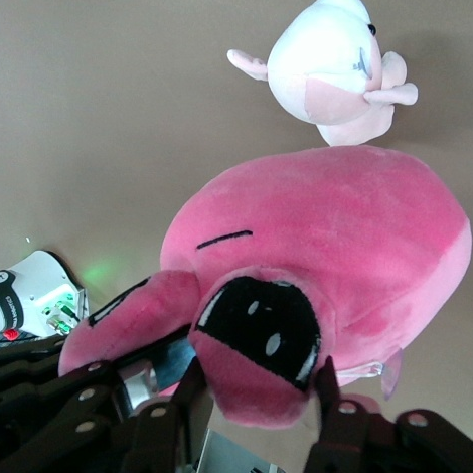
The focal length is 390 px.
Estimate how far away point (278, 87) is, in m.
0.35
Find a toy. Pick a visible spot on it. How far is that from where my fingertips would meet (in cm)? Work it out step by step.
Where the fingertips would meet: at (261, 374), depth ≈ 16.4 cm
Toy: at (326, 72), depth ≈ 31.9 cm
Forward = object depth − fingertip depth = 31.9 − 16.4 = 15.5 cm
Right of the fingertips ≈ 4.3 cm
Down from the fingertips ≈ -19.1 cm
Distance = √(forward² + right² + down²) = √(15.5² + 4.3² + (-19.1)²) = 25.0 cm
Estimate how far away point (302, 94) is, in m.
0.34
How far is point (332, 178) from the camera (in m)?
0.18
